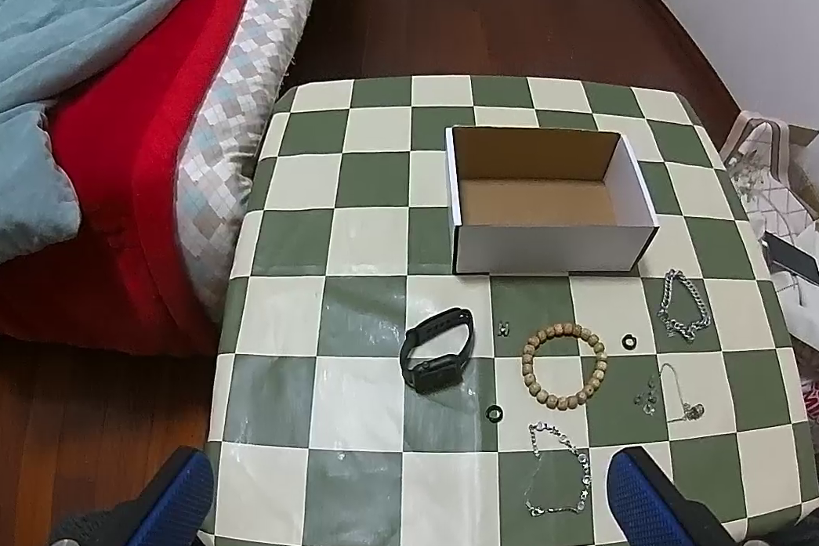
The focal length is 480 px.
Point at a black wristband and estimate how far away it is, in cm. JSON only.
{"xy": [437, 359], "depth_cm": 35.4}
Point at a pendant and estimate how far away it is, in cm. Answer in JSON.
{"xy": [695, 412], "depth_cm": 34.8}
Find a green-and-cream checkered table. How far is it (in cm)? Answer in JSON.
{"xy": [326, 327], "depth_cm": 40.2}
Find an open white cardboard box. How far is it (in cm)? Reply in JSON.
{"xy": [549, 201], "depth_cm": 45.2}
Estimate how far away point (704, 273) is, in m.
0.411
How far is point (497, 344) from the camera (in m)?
0.389
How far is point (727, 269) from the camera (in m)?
0.412
